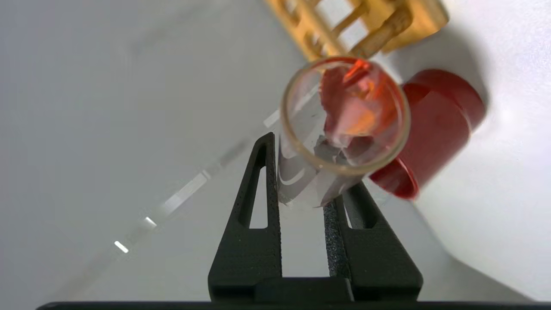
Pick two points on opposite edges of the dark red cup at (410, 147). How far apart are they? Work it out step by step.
Actual span ≈ 11.3 cm
Opposite edges: (382, 188), (460, 77)
Apparent span = √((460 − 382)² + (188 − 77)²) = 136 px
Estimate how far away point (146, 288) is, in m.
0.388
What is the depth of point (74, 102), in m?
0.342
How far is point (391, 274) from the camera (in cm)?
6.8
